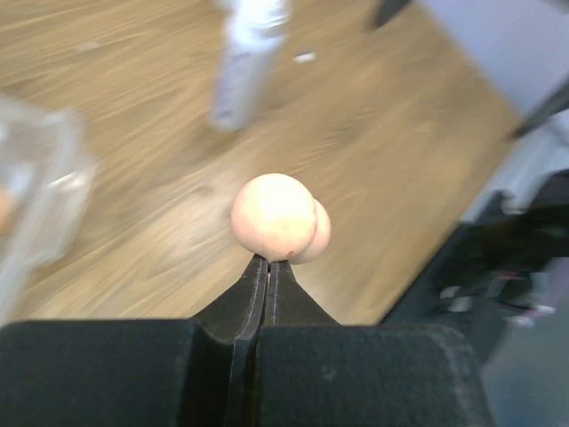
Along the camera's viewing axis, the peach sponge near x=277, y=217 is 13 cm out.
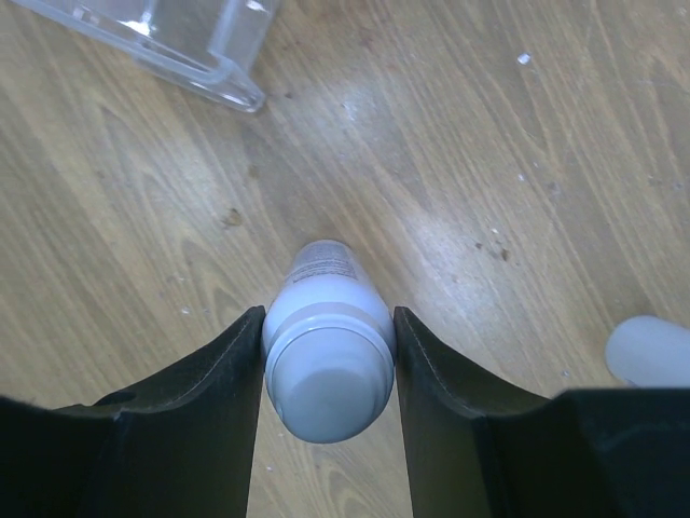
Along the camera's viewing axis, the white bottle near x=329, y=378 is 10 cm out.
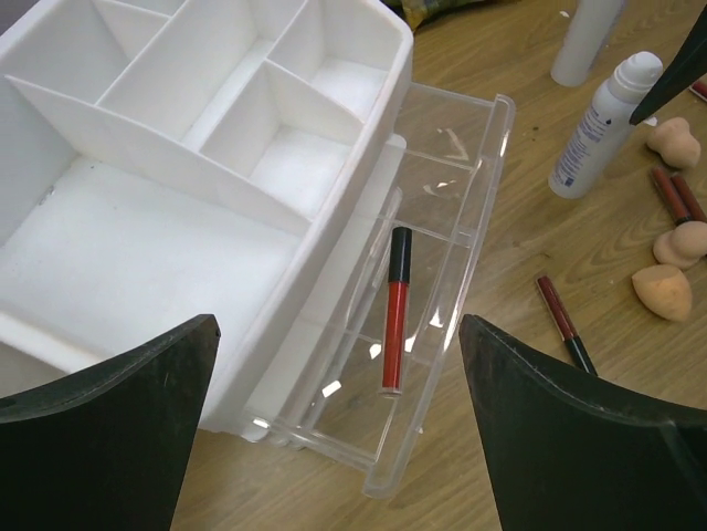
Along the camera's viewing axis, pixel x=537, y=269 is 42 cm out.
